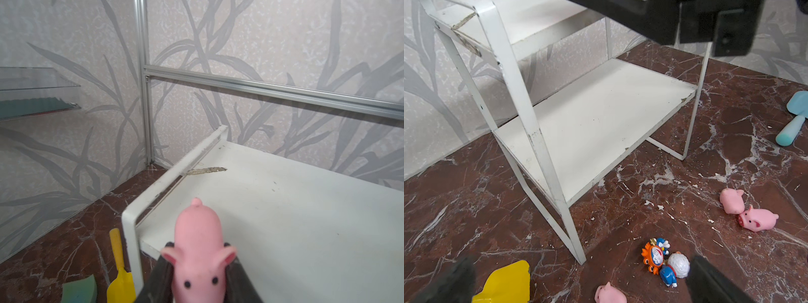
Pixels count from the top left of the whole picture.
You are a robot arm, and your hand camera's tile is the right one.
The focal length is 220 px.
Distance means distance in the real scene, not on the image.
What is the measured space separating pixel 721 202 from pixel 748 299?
14.70 inches

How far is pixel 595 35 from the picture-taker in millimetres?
771

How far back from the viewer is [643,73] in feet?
1.386

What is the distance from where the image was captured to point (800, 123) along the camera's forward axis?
505 mm

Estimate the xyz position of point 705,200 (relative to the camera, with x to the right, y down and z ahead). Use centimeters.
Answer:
(17.9, 8.2, 42.9)

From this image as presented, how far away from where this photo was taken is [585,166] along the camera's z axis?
28.8 centimetres

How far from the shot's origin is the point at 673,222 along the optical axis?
15.97 inches

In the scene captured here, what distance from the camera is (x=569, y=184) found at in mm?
270

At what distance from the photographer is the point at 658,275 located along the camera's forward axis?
352 mm

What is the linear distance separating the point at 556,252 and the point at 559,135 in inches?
7.68

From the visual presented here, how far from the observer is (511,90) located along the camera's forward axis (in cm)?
13.7

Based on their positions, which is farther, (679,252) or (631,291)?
(679,252)

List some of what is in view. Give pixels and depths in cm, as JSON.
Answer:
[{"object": "blue shovel", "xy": [807, 114], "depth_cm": 53.3}, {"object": "yellow shovel", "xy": [502, 290], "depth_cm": 34.0}]

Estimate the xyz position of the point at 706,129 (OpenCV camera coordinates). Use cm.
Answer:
(23.2, -4.9, 54.3)

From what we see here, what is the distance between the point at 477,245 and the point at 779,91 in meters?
0.779

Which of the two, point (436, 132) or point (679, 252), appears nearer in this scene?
point (679, 252)

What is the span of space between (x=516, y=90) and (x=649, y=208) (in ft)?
1.132
